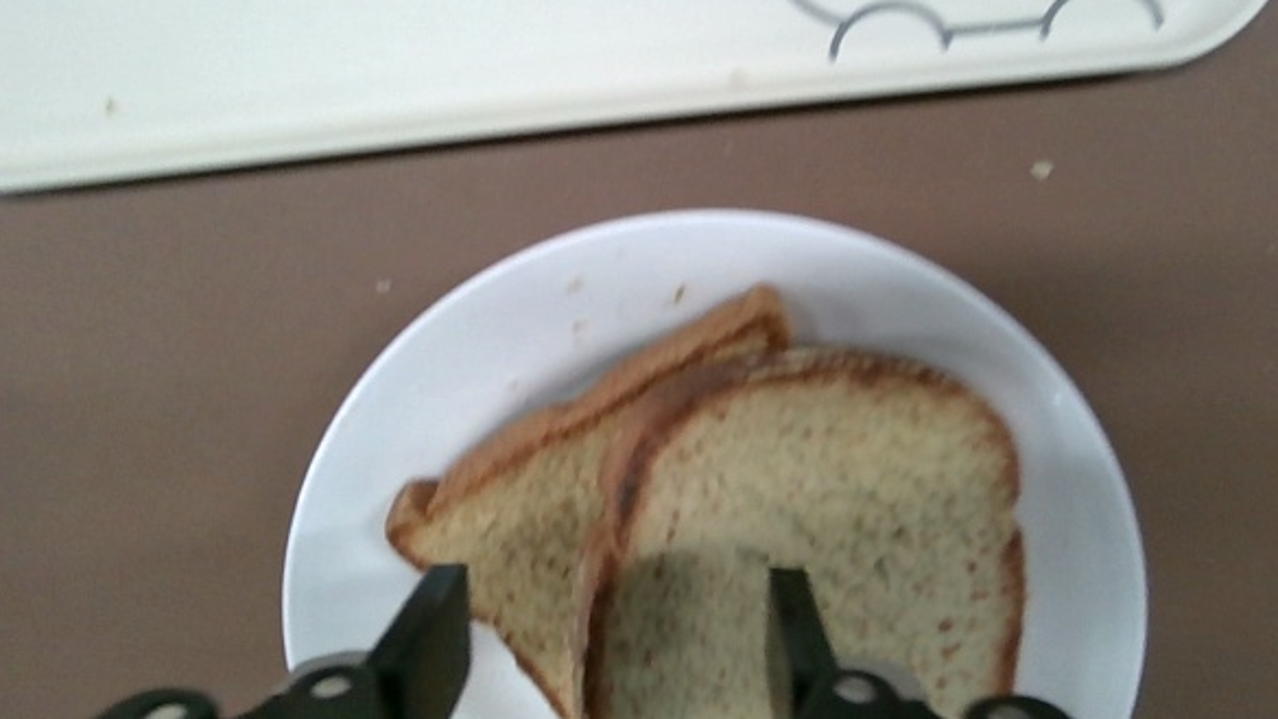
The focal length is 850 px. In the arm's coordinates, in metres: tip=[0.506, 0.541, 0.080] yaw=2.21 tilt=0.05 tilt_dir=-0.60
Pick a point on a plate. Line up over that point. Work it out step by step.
Plate: pixel (521, 335)
Going straight down, the gripper lands at: (629, 582)
Error right in the picture ≈ -0.031 m
Error up in the picture ≈ 0.045 m
Picture right, in the arm's axes = (cos(yaw), sin(yaw)) = (cos(2.21), sin(2.21)) = (-0.597, 0.803)
Picture up, in the arm's axes = (-sin(yaw), cos(yaw)) = (-0.803, -0.597)
Move = error right · picture right + error up · picture up = -0.031 · (-0.597, 0.803) + 0.045 · (-0.803, -0.597) = (-0.018, -0.052) m
Goal = tip + move = (0.506, 0.541) + (-0.018, -0.052) = (0.488, 0.489) m
Distance to move = √((-0.018)² + (-0.052)²) = 0.055 m
Lined up already (within 0.02 m)? 0.055 ≥ 0.02, so no
